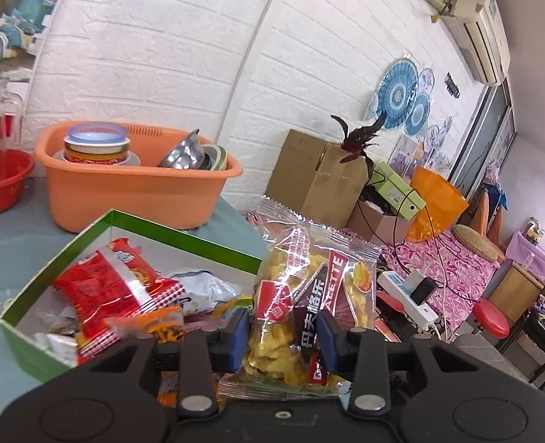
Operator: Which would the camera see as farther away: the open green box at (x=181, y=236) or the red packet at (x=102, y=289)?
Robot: the open green box
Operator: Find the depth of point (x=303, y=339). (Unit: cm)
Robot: ~12.4 cm
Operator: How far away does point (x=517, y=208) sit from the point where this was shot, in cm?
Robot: ~252.2 cm
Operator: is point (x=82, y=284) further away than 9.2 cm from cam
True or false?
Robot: true
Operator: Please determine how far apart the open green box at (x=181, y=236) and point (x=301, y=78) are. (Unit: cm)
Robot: ~58.9 cm
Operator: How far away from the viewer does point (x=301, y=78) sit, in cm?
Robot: ~72.1 cm
